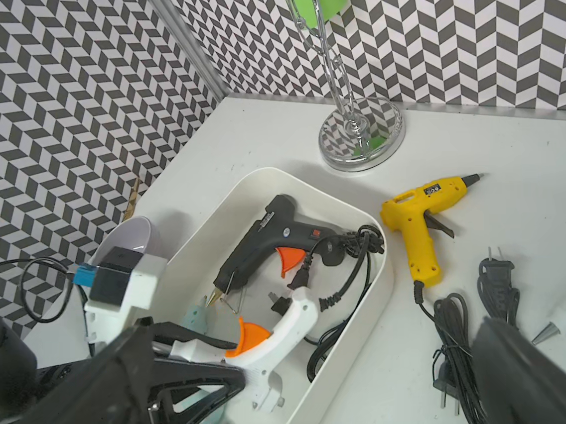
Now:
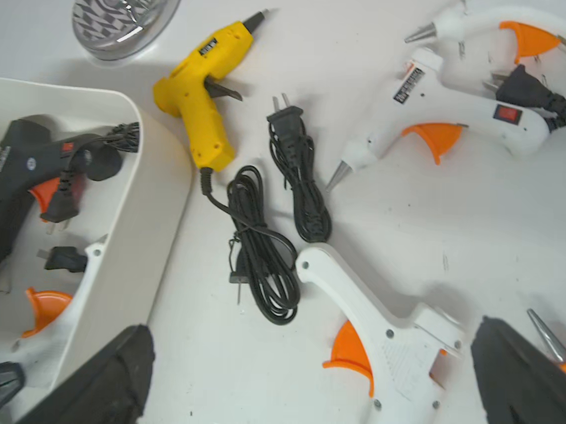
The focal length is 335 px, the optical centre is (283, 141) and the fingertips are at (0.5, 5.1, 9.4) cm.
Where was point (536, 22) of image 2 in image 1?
out of view
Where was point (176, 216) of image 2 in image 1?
[378, 309]
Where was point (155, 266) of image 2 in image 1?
[355, 344]
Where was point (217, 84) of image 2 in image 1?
[434, 218]
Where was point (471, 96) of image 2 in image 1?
out of view
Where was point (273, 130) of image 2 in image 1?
[484, 272]
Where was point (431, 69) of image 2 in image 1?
out of view
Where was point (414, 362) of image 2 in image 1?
out of view
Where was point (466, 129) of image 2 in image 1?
out of view
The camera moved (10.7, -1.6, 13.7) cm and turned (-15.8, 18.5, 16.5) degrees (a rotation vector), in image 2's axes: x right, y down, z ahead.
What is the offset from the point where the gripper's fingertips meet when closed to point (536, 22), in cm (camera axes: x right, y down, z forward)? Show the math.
Same point in image 1: out of view, so can't triangulate
Depth ≈ 24.5 cm
Right of the camera ≈ 18.5 cm
Down from the camera ≈ -8.2 cm
From the fingertips = (right, down, depth) - fingertips = (18.5, -8.2, 24.5) - (0.5, 5.1, 9.4) = (18.0, -13.3, 15.1) cm
Between the fingers? no
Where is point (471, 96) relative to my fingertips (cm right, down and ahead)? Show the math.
Same point in image 1: out of view, so can't triangulate
Depth ≈ 23.7 cm
Right of the camera ≈ 13.3 cm
Down from the camera ≈ -3.0 cm
From the fingertips = (right, down, depth) - fingertips = (13.3, -3.0, 23.7) - (0.5, 5.1, 9.4) = (12.8, -8.1, 14.3) cm
Between the fingers? no
